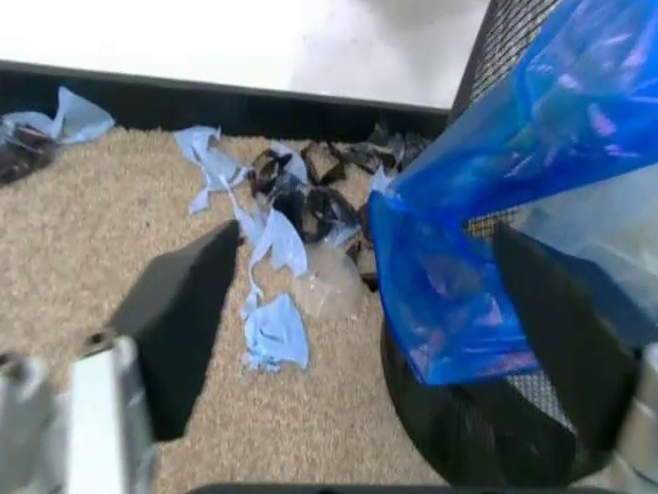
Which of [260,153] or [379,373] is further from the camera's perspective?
[260,153]

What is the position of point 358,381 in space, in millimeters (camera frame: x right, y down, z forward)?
(26, 89, 328)

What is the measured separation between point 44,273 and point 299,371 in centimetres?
22.3

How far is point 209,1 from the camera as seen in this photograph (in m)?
0.369

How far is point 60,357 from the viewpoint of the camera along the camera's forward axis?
0.921 feet

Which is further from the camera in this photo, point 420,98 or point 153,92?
point 420,98

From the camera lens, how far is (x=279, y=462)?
0.914ft

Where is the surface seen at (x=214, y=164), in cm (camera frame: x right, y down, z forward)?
(-12.9, -7.1, 41.9)

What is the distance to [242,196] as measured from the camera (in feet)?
1.330

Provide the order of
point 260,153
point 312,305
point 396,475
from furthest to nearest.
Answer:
point 260,153 > point 312,305 > point 396,475

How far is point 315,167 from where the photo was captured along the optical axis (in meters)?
0.464

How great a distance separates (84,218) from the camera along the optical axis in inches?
13.72

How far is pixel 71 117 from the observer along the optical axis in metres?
0.386

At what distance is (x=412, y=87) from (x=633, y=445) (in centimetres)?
45.3

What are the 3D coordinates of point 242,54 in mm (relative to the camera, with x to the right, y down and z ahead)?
(-96, -160, 407)

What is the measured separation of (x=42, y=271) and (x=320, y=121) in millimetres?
313

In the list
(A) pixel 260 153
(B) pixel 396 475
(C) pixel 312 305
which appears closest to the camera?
(B) pixel 396 475

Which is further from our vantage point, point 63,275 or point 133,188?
point 133,188

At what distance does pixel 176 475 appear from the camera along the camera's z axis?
25.8 centimetres

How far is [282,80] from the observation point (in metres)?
0.437

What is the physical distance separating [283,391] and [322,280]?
94 millimetres

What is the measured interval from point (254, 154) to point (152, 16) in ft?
0.484

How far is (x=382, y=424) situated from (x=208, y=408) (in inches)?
5.56
